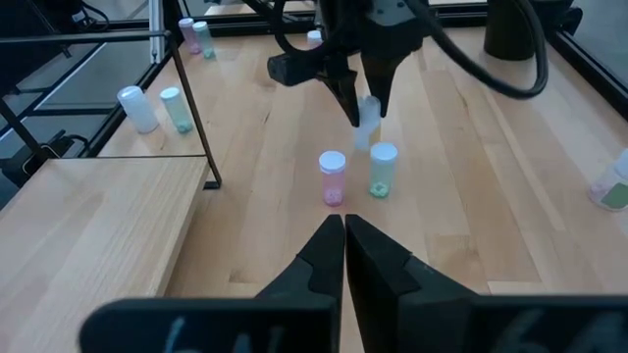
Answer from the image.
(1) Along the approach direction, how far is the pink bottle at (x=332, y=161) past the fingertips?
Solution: Roughly 20.5 centimetres
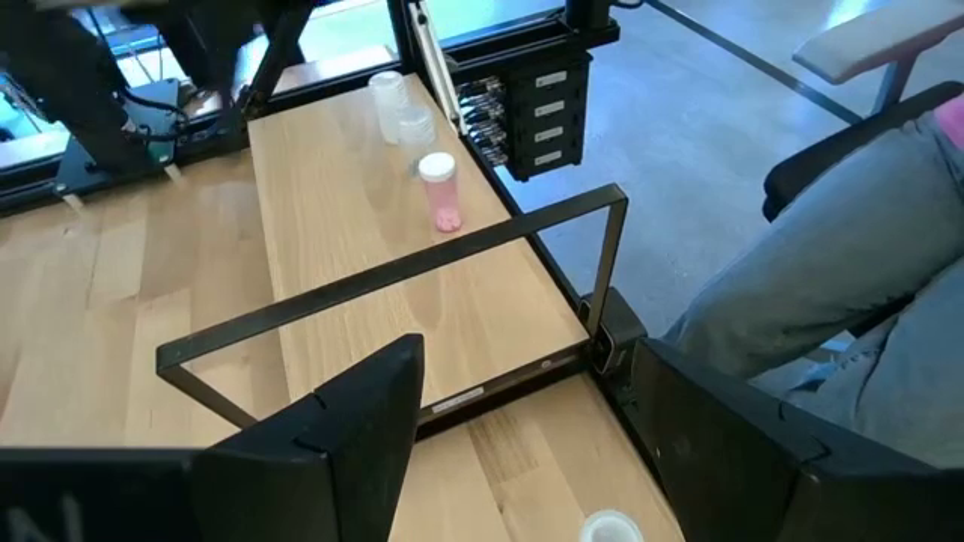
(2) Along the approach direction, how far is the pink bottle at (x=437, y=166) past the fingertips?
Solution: Roughly 27.2 centimetres
